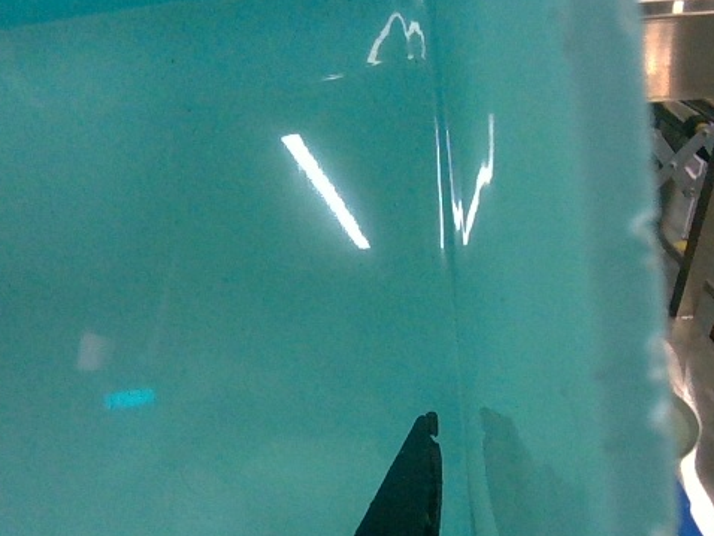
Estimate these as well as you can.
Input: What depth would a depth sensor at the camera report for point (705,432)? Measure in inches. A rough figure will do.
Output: 39 in
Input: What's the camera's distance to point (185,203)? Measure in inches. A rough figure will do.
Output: 6 in
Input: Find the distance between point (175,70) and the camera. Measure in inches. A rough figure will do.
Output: 6 in
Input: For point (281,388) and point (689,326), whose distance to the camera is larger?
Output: point (689,326)
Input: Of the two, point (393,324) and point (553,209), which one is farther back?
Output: point (393,324)
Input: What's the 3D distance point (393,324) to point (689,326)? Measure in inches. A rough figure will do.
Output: 50 in
